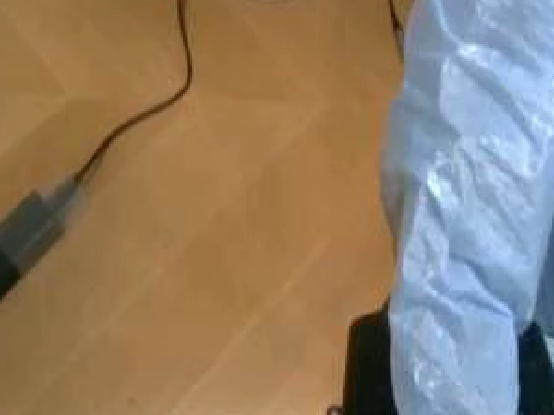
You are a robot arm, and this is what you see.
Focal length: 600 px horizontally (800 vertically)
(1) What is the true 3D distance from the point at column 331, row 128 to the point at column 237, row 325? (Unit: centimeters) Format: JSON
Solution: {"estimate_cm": 28.5}
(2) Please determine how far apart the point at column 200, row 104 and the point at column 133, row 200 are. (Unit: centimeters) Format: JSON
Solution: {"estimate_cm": 15.7}
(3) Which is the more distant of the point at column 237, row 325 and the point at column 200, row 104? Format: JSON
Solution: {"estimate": "point at column 200, row 104"}
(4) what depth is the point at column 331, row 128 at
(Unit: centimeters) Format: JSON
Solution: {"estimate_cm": 96.0}
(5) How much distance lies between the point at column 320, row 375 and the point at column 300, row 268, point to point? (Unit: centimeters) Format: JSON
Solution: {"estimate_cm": 12.6}
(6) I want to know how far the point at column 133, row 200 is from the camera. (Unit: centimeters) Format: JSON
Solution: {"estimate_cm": 92.7}
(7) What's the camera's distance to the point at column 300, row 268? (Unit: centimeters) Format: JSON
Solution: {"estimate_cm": 87.0}
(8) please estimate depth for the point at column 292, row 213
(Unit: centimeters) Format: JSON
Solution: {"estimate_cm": 90.4}
